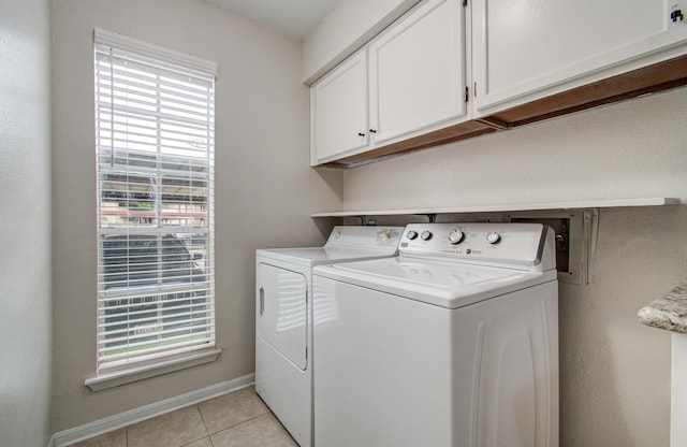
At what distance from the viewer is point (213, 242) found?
1.98 meters

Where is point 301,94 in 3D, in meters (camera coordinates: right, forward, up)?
(-0.34, 2.39, 1.04)

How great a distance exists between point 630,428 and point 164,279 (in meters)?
2.32

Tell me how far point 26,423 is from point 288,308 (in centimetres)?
101

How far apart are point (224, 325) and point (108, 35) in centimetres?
181

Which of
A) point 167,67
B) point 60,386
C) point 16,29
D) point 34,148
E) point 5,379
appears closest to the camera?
point 5,379

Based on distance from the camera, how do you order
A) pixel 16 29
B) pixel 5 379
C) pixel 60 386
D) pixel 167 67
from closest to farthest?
1. pixel 5 379
2. pixel 16 29
3. pixel 60 386
4. pixel 167 67

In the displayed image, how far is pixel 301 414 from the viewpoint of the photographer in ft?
4.85

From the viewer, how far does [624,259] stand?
1.15 metres

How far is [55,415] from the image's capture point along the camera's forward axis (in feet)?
4.94

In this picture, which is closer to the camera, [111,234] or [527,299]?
[527,299]

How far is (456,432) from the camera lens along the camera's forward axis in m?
0.79

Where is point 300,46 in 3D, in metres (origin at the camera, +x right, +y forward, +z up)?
(-0.35, 2.38, 1.41)

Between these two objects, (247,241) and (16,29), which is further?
(247,241)

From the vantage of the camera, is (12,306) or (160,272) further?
(160,272)

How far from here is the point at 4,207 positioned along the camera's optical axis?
866mm

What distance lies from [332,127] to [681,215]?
5.96ft

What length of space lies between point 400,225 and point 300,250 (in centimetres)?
73

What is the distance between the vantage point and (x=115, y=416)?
1654 millimetres

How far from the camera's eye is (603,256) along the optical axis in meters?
1.20

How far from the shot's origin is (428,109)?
147 cm

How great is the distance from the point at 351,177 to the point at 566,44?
5.50 feet

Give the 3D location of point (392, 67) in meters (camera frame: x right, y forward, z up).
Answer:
(0.27, 1.65, 0.86)
